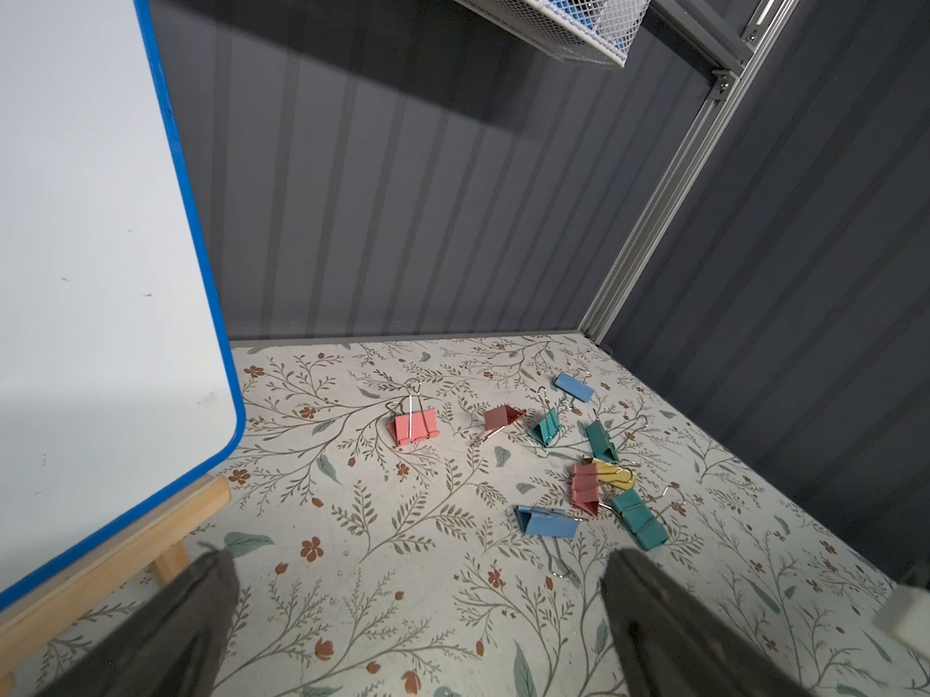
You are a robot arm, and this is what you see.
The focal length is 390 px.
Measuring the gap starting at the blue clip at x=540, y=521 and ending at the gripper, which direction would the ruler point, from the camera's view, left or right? left
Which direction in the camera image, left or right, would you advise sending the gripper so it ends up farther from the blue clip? left
